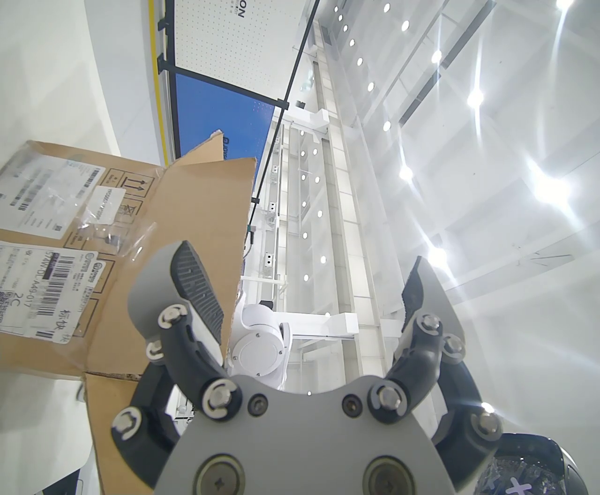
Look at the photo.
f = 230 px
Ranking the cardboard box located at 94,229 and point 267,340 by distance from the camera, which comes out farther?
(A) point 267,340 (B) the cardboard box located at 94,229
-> (A)
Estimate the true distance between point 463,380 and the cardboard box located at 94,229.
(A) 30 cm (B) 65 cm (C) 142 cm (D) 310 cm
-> (A)
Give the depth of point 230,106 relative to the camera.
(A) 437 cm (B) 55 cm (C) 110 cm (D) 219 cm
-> (D)
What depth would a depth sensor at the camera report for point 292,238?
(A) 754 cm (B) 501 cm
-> (A)
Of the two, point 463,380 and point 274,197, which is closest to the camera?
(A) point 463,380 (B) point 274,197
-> (A)
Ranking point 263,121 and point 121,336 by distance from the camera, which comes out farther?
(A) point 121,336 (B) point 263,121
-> (B)
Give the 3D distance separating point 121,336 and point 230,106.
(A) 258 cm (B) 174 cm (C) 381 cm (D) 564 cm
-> (A)
